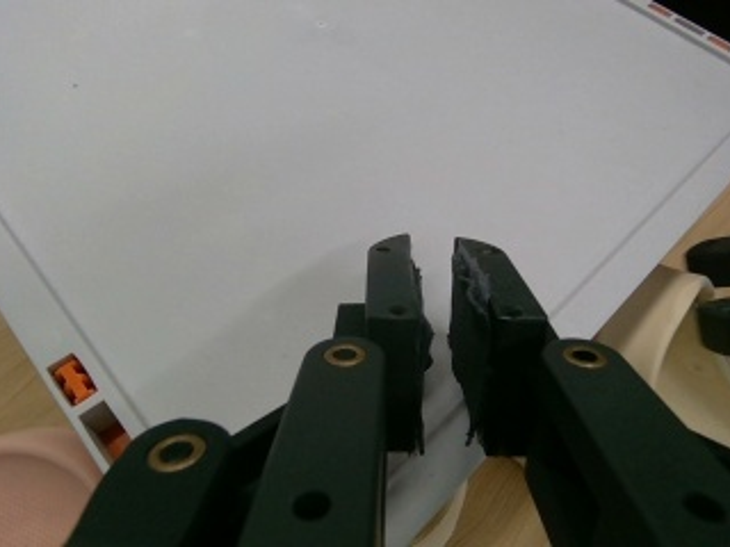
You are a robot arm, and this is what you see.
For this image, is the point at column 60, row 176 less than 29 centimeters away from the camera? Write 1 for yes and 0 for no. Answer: 1
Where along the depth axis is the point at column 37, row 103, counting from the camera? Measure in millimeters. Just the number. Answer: 133
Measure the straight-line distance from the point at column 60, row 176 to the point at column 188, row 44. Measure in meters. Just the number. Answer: 0.060
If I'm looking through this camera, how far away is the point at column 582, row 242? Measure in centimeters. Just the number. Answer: 12.5
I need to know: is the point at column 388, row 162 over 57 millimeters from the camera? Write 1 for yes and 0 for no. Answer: 1
